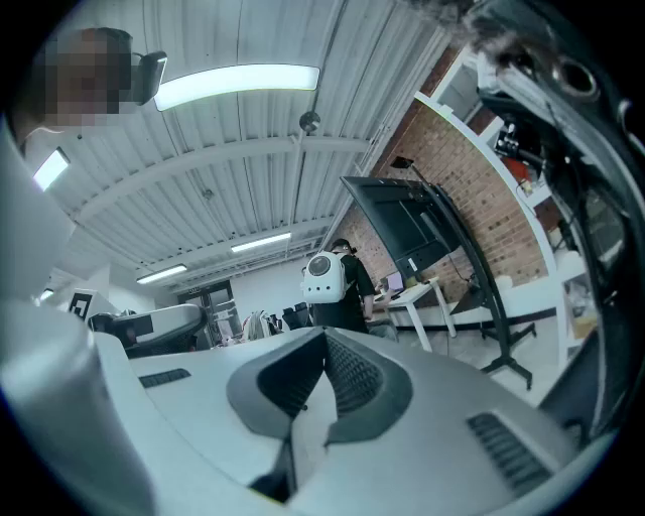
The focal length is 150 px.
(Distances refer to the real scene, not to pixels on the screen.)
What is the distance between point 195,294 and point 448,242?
563.7 centimetres

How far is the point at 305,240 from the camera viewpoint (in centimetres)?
430.3

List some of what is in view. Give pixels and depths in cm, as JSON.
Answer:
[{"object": "screen", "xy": [408, 227], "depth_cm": 79.0}]

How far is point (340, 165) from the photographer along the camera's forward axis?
7.653 feet

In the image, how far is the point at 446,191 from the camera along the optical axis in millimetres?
1271

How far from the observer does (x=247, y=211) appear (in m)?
2.460

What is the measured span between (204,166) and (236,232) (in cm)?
161.4

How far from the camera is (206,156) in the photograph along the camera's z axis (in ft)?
3.806

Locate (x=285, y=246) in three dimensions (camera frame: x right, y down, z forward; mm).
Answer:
(-1059, -236, 4065)

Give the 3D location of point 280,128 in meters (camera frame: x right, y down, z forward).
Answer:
(-0.500, -1.442, 1.403)

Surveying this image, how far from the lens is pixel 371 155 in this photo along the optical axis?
1862mm

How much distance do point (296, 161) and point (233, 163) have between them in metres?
0.802

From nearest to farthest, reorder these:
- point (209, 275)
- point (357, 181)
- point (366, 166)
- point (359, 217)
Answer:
point (357, 181), point (366, 166), point (359, 217), point (209, 275)

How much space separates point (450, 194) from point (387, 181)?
90.8 centimetres

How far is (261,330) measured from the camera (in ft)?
4.866

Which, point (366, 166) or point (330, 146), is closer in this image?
point (330, 146)

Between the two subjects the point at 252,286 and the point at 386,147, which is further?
the point at 252,286

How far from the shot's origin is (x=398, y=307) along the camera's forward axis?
2.362 metres
